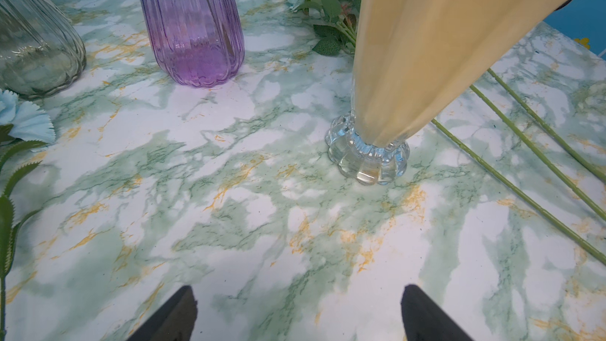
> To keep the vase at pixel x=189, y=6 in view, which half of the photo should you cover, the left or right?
right
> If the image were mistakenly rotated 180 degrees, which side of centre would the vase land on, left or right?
right
